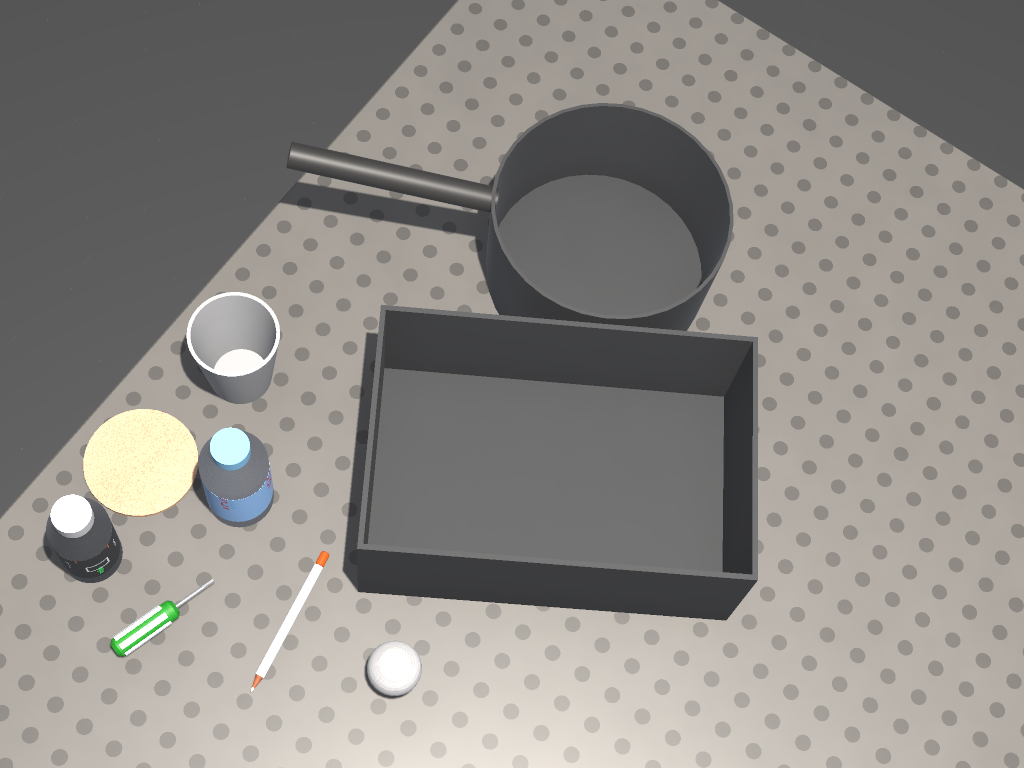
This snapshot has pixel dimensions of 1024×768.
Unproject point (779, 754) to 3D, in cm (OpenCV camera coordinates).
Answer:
(21.2, 29.3, 132.6)

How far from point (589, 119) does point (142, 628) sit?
558 millimetres

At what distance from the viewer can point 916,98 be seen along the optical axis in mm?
2574

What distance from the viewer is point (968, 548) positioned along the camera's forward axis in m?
1.405

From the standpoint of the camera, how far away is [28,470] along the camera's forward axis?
223.6 centimetres

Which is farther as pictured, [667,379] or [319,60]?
[319,60]

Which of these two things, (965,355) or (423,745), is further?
(965,355)

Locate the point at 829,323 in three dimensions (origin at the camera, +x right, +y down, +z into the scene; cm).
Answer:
(28.0, -5.3, 147.5)

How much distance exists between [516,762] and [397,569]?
0.180 metres

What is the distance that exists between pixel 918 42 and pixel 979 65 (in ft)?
0.330

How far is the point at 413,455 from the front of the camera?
1394 mm

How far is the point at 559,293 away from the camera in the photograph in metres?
1.461

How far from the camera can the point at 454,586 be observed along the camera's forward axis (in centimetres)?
131.7

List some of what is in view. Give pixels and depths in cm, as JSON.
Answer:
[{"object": "coaster", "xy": [141, 463], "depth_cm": 137.2}, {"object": "ball", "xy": [394, 668], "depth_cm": 128.5}]

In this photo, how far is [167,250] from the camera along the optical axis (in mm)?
2376

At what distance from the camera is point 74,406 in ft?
7.465

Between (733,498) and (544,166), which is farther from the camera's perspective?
(544,166)

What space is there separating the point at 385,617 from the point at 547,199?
1.332ft
